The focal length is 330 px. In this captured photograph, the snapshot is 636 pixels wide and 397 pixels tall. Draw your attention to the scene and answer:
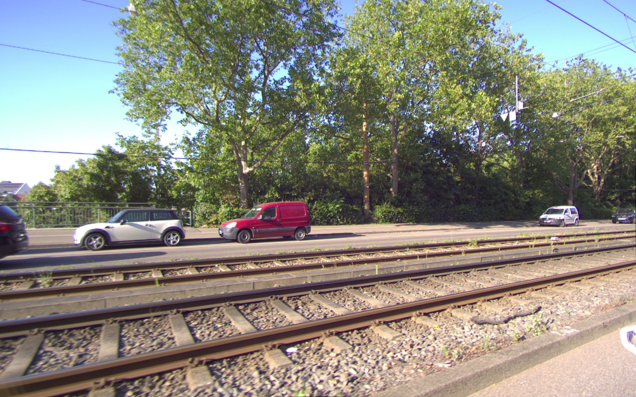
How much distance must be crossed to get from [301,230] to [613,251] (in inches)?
450

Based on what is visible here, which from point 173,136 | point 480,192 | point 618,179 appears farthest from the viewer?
point 618,179

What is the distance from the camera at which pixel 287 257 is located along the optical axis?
8261 millimetres

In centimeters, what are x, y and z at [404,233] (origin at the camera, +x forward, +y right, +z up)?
(1849, 480, -175)

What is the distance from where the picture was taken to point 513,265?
7802mm

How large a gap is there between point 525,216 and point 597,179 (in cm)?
2239

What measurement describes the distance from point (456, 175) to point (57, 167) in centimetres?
3130

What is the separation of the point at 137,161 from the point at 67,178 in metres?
4.96

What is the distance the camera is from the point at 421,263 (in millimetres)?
7344

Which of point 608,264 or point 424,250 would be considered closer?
point 608,264

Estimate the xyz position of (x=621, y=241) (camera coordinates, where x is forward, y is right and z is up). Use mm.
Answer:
(13136, 12145, -1570)

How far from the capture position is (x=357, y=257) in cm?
755

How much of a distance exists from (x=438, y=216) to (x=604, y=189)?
40.1 meters

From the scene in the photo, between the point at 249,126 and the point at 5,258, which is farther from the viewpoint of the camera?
the point at 249,126

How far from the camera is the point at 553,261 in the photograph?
8.53 m

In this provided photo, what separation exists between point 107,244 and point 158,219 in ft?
6.81

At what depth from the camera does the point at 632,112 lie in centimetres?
4018

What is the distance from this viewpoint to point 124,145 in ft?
69.2

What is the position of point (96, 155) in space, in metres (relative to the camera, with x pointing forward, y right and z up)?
(17.61, -12.11, 2.34)

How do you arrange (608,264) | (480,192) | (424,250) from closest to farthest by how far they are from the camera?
(608,264), (424,250), (480,192)

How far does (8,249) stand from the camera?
7645 millimetres

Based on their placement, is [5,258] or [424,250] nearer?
[5,258]

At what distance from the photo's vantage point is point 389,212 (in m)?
26.1
